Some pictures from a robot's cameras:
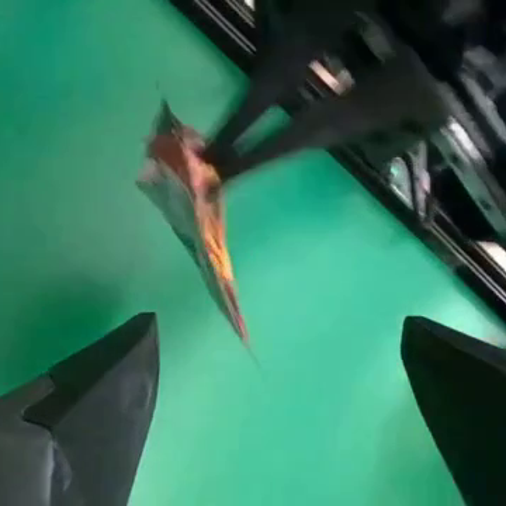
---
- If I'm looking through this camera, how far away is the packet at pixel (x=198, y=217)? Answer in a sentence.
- The depth of the packet at pixel (x=198, y=217) is 13.3 centimetres.
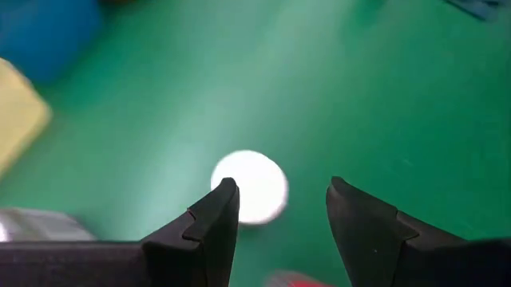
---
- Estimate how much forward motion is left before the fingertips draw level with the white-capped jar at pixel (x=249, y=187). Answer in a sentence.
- For the fingertips to be even with the white-capped jar at pixel (x=249, y=187), the arm must advance 5.6 centimetres.
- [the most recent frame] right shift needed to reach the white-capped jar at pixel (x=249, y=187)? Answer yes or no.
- No.
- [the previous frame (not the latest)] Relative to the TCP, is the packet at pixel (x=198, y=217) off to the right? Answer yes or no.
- No.
